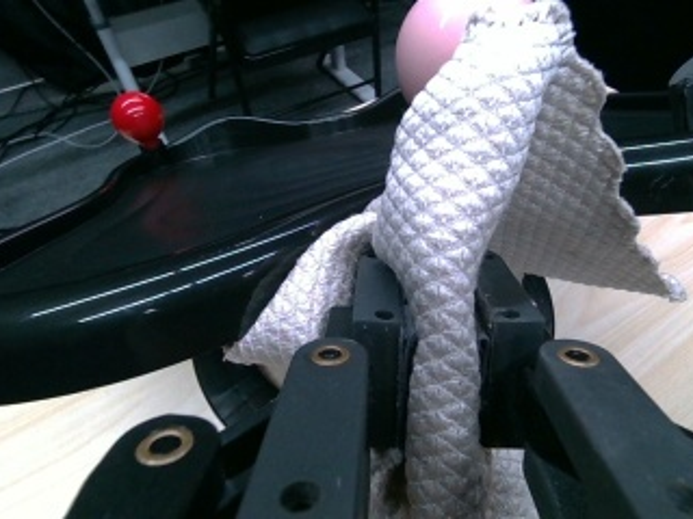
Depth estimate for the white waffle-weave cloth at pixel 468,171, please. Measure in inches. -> 3.1 inches
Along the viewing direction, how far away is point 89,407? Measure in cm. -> 33.5 centimeters
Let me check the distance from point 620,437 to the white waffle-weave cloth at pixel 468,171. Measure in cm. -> 4.6 centimeters
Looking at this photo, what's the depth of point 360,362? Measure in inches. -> 2.7 inches
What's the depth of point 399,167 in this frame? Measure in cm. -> 8.5 centimeters
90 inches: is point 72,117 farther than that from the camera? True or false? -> false
